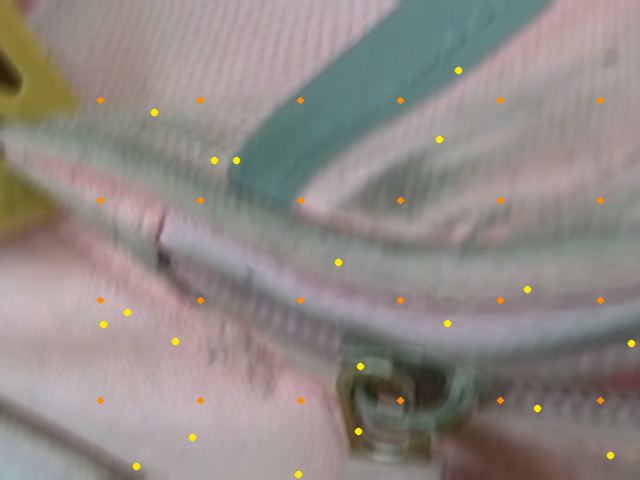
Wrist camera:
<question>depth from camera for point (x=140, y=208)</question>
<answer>It's roughly 9.6 cm from the lens.</answer>
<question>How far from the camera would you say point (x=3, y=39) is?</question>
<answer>Approximately 11.3 cm.</answer>
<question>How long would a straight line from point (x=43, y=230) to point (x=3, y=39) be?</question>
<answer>I'd say 2.6 cm.</answer>
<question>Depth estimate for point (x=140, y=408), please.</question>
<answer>The camera is 11.6 cm from point (x=140, y=408).</answer>
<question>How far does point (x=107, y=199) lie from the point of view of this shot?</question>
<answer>Looks like 9.9 cm.</answer>
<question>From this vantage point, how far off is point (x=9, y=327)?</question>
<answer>12.6 cm or so.</answer>
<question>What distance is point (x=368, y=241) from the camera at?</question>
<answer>Close to 8.4 cm.</answer>
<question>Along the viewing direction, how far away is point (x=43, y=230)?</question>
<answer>The camera is 12.4 cm from point (x=43, y=230).</answer>
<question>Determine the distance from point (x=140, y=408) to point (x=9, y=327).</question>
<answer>I'd say 2.4 cm.</answer>
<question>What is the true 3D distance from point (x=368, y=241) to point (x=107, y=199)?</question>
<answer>3.2 cm or so.</answer>
